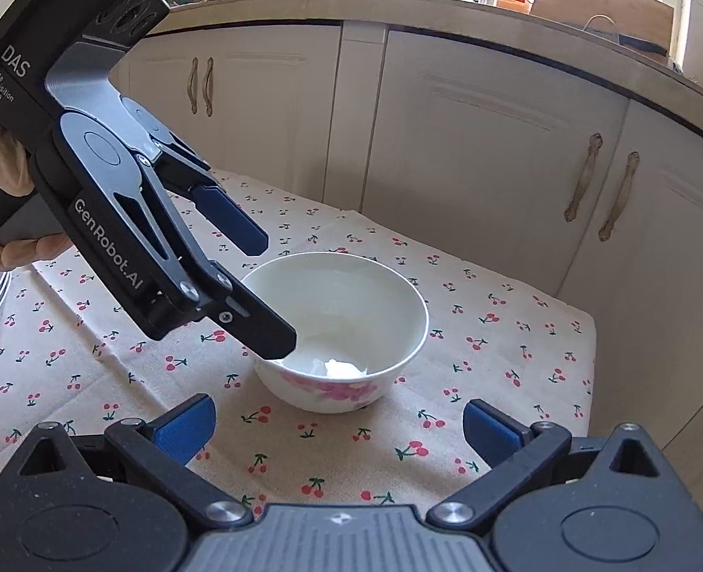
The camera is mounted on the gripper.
### Tell me which of the surface at [553, 161] and the countertop at [455, 7] sits nearer to the lens. Use a full sentence. Don't guess: give n/a if it isn't shown.
From the camera's viewpoint, the closer of the surface at [553, 161] and the countertop at [455, 7] is the countertop at [455, 7].

### Is the surface at [123, 289] or the surface at [440, 65] the nearer one? Use a full sentence.
Looking at the surface at [123, 289] and the surface at [440, 65], what sits nearer the lens is the surface at [123, 289].

